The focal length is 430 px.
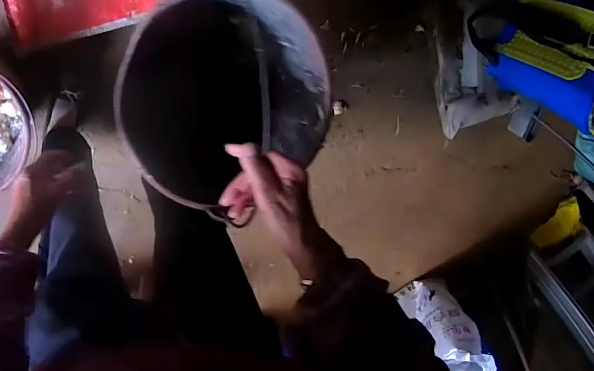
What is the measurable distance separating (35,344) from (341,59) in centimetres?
101.0

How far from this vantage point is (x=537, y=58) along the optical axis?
3.420ft

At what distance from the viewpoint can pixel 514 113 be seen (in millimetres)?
1399

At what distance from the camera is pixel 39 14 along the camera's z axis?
75.7 centimetres

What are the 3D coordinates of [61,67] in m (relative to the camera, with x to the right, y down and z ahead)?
(-0.529, -0.270, 0.853)

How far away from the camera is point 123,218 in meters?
1.155

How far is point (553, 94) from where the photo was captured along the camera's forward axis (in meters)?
1.074

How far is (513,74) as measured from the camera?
114.4cm

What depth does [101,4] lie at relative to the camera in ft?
2.672

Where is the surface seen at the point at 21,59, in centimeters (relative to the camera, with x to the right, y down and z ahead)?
(-60.5, -27.8, 79.1)

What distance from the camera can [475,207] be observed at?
5.335 ft

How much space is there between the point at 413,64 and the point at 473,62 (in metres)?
0.198

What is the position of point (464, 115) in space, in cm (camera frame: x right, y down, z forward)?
(57.1, -20.6, 135.6)

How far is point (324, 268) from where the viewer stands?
401 mm
